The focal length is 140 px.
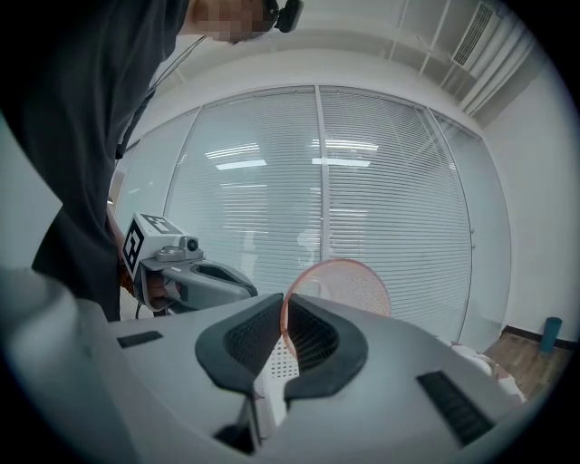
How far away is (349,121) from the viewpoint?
2.449ft

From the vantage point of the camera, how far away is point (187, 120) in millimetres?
1007

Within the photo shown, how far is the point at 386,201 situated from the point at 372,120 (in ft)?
2.063

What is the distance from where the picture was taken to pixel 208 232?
76.3cm

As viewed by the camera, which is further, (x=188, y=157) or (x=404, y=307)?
(x=188, y=157)

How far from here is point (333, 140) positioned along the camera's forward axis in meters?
0.736

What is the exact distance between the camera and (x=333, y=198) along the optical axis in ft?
2.251

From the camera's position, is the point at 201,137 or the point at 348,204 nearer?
the point at 348,204

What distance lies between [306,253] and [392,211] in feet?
1.716

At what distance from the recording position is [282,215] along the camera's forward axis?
71.6cm

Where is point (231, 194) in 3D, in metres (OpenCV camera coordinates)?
(-0.342, -0.211, 0.776)

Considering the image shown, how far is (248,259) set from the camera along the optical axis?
708mm

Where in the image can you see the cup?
[343,282]

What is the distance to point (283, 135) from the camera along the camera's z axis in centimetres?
79.1

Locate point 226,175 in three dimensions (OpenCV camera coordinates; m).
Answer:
(-0.400, -0.347, 0.802)

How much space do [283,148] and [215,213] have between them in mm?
579

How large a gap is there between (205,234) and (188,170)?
1.817ft

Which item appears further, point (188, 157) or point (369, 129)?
point (188, 157)
